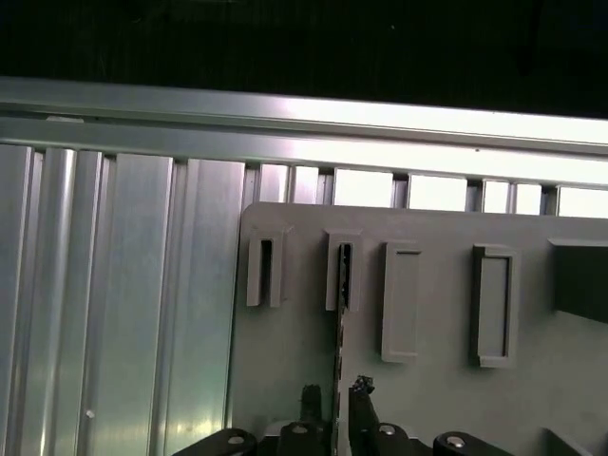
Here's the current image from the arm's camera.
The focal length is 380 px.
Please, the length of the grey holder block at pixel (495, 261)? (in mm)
Maybe 59 millimeters.
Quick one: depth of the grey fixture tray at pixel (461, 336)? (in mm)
It's roughly 193 millimeters from the lens.
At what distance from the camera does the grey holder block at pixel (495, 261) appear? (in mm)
Approximately 184 millimeters.
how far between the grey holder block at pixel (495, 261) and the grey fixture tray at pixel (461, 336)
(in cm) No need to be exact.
Looks like 4 centimeters.
